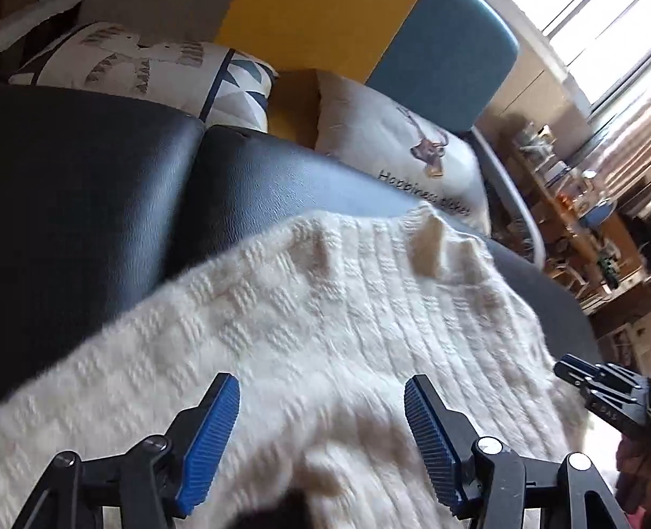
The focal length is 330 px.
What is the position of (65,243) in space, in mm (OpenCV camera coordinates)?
(-158, -16, 155)

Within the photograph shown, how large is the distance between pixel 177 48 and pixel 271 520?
0.671 m

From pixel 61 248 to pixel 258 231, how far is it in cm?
13.9

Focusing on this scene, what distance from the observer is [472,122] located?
2.824ft

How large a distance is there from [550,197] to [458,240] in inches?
40.01

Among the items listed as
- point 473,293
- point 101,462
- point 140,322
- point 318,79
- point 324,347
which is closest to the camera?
point 101,462

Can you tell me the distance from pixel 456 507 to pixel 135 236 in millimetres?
211

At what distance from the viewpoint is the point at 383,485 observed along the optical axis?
5.28 inches

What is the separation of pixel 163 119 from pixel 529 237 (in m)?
0.761

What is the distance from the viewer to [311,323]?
190 mm

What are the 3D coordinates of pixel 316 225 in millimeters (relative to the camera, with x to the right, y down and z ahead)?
(-7, -27, 232)

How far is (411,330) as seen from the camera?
22.7cm

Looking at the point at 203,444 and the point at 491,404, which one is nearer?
the point at 203,444

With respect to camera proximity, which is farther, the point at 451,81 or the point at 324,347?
the point at 451,81

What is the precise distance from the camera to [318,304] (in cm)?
20.1

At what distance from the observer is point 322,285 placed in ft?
0.693

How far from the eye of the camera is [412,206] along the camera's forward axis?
0.374 m

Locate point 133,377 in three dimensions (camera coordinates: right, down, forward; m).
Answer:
(-0.084, 0.048, 0.121)

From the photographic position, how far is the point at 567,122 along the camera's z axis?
3.755 ft

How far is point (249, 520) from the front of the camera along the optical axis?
0.370ft

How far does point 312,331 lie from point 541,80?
145.7 cm

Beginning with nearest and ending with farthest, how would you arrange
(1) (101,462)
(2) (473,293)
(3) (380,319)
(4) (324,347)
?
1. (1) (101,462)
2. (4) (324,347)
3. (3) (380,319)
4. (2) (473,293)

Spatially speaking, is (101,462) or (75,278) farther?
(75,278)
